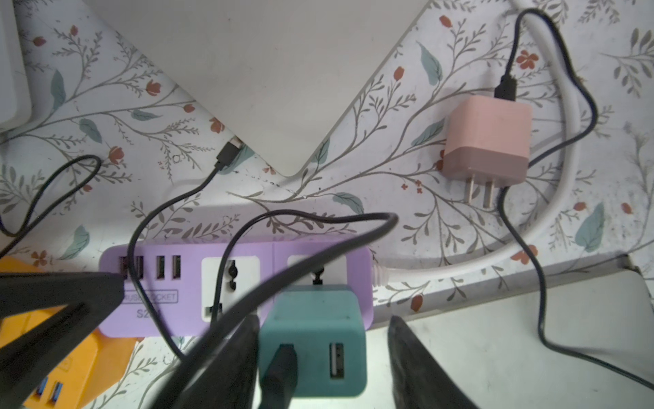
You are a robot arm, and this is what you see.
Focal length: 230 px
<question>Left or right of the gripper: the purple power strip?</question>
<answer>left</answer>
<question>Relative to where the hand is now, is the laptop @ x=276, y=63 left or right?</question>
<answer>left</answer>
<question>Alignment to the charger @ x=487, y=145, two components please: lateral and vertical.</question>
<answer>right: 4 inches and up: 2 inches</answer>
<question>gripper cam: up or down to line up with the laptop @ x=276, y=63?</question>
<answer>up</answer>
